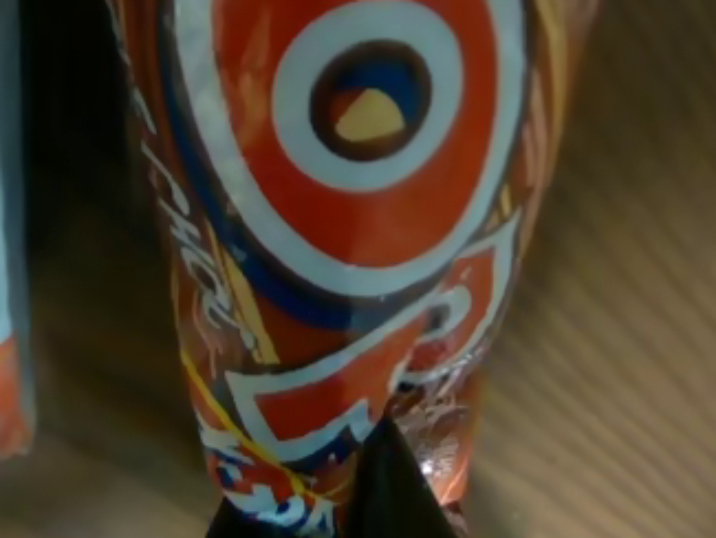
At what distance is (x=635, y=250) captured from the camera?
11.1 centimetres

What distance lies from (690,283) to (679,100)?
1.33 inches

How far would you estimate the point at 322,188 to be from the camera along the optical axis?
0.180 ft

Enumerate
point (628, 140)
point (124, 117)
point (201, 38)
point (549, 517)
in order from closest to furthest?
point (201, 38) < point (124, 117) < point (628, 140) < point (549, 517)

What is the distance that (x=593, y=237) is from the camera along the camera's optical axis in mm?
106

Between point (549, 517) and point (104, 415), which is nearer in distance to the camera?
point (104, 415)

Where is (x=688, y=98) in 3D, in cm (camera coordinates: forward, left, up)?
(10.2, -4.6, 2.4)

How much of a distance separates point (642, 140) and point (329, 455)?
64 millimetres

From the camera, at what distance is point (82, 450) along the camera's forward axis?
0.084m

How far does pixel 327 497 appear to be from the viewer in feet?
0.238

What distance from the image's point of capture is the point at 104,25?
6.3cm

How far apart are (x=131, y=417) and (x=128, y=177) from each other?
0.100ft

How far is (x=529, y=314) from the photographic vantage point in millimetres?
107

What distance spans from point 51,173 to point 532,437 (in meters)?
0.087

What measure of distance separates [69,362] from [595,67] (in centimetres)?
7.3

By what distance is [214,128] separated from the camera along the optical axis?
0.168 feet

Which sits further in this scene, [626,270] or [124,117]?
[626,270]

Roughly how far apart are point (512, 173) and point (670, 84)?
0.048 metres

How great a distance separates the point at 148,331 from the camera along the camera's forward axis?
81 millimetres

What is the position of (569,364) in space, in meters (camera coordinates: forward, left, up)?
(0.117, -0.033, -0.015)

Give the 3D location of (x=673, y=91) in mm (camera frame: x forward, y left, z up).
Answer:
(100, -43, 25)

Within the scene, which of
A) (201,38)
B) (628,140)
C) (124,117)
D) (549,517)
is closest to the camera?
(201,38)

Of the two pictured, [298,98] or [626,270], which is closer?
[298,98]
